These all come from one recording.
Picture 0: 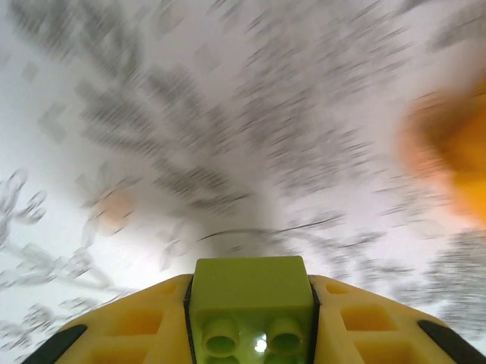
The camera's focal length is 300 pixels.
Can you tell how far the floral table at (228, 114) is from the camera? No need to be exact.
approx. 110 millimeters
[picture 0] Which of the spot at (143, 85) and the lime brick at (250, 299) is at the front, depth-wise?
the lime brick at (250, 299)
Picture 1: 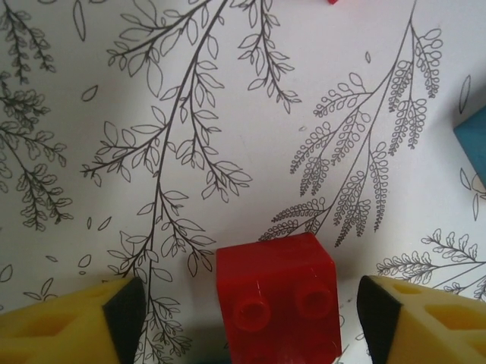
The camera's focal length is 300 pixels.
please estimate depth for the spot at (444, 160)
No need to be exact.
approx. 93 millimeters
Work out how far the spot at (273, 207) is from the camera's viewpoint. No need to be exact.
approx. 92 millimeters
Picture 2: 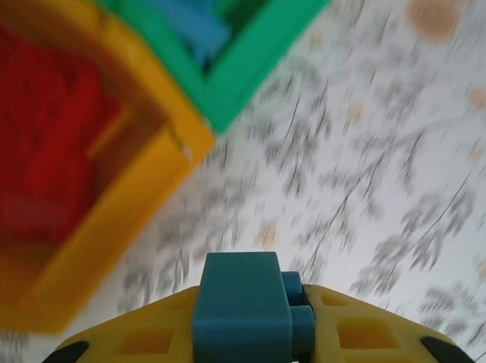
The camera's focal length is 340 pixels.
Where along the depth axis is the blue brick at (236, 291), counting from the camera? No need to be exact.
approx. 71 millimeters
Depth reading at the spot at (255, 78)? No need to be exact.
approx. 175 millimeters
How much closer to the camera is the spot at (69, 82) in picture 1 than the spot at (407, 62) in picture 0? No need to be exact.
43 millimeters
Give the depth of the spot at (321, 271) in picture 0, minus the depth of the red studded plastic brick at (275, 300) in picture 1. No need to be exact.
64 millimeters
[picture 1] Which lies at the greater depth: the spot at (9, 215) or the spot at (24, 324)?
the spot at (9, 215)
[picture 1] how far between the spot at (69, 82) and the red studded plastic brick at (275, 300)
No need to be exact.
approx. 80 millimeters
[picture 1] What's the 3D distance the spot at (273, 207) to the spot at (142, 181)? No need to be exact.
approx. 40 millimeters
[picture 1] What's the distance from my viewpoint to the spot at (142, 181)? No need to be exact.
approx. 86 millimeters
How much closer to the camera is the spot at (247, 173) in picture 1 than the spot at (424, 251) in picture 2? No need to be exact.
123 millimeters
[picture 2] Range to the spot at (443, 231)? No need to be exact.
approx. 215 millimeters
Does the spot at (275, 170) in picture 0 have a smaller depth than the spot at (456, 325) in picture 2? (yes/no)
yes
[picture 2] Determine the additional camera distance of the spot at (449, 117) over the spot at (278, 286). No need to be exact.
approx. 152 millimeters
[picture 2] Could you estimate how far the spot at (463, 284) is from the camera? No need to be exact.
approx. 212 millimeters
